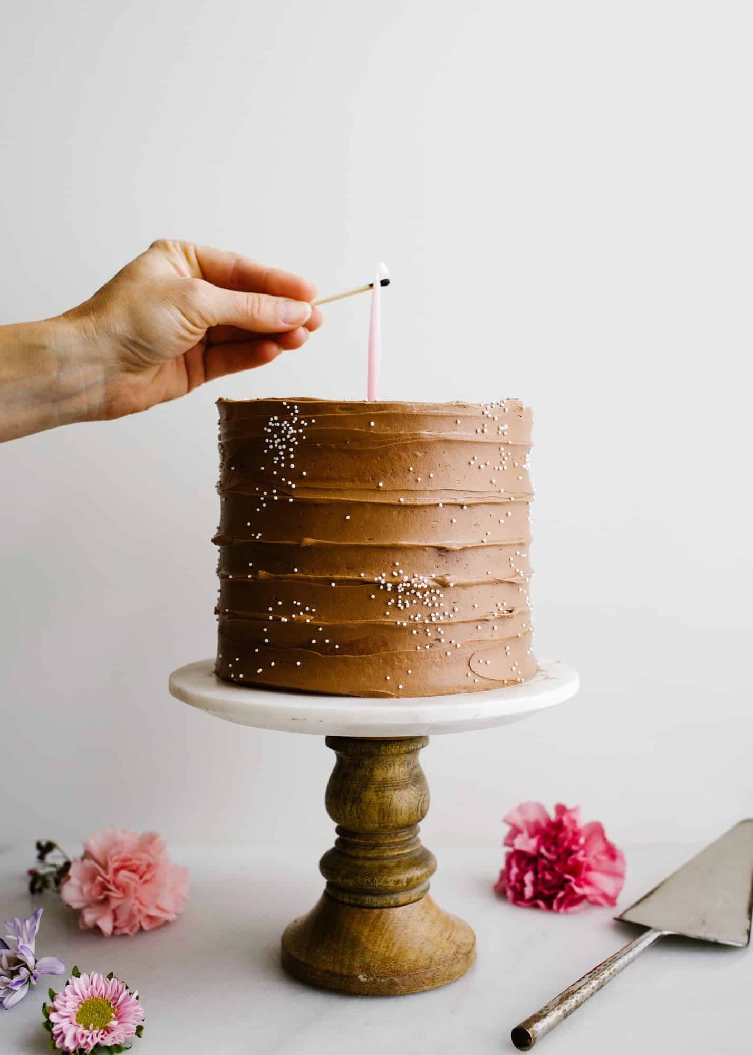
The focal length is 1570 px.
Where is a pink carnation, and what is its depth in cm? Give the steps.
Position in the image: (124, 883)
Endpoints: (65, 881), (186, 885)
Apparent size = √((186 − 65)² + (885 − 881)²) = 121 px
Actual size ≈ 6.9 cm
Distance from the camera = focal length × actual size / apparent size = 1570 × 6.9 / 121 = 89.5 cm
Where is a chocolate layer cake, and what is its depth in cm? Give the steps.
Position in the image: (372, 548)
Endpoints: (217, 532), (527, 563)
Apparent size = √((527 − 217)² + (563 − 532)²) = 312 px
Actual size ≈ 15.5 cm
Distance from the camera = focal length × actual size / apparent size = 1570 × 15.5 / 312 = 78.0 cm
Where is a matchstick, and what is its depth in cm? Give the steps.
Position in the image: (356, 290)
Endpoints: (312, 307), (388, 274)
Apparent size = √((388 − 312)² + (307 − 274)²) = 83 px
Actual size ≈ 4.4 cm
Distance from the camera = focal length × actual size / apparent size = 1570 × 4.4 / 83 = 83.2 cm
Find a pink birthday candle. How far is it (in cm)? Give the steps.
Position in the image: (375, 334)
Endpoints: (371, 399), (379, 264)
Apparent size = √((379 − 371)² + (399 − 264)²) = 135 px
Actual size ≈ 7.1 cm
Distance from the camera = focal length × actual size / apparent size = 1570 × 7.1 / 135 = 82.6 cm
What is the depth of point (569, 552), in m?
1.034
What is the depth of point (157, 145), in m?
1.016
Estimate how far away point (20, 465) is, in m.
1.017
